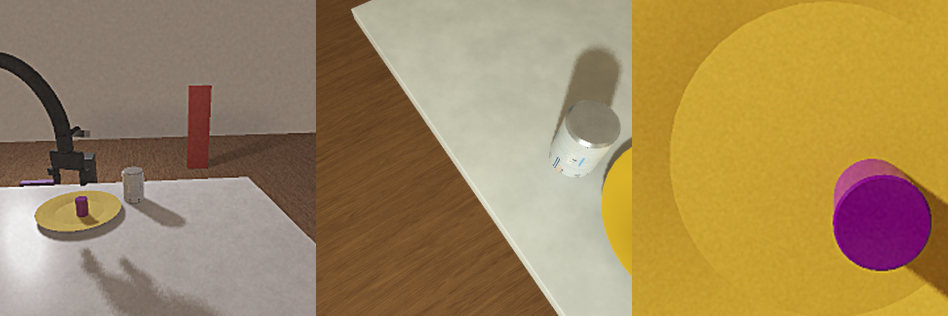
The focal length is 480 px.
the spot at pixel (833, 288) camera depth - 9.5 inches
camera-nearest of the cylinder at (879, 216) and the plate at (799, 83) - The cylinder
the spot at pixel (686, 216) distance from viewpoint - 9.6 inches
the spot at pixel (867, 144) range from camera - 9.2 inches
